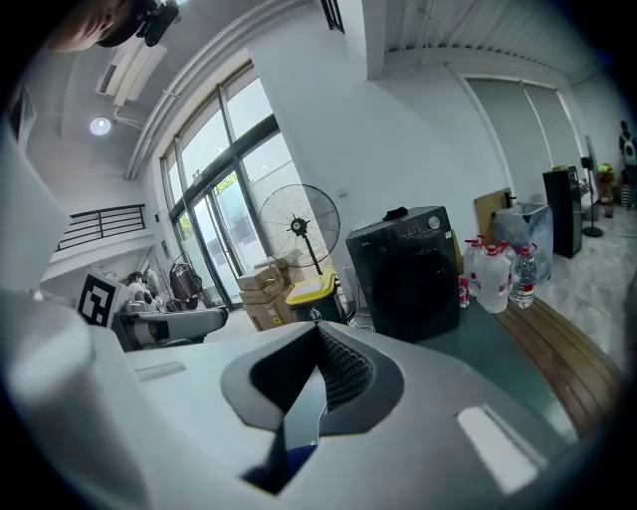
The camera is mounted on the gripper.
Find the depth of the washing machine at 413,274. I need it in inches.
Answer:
About 30.6in from the camera.
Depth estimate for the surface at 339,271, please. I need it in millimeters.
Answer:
1743mm.
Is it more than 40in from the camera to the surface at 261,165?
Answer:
Yes
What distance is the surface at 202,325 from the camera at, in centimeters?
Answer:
Its depth is about 13.6cm.
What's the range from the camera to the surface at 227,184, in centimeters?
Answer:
It's roughly 225.8cm from the lens.
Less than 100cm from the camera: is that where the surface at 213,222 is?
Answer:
No
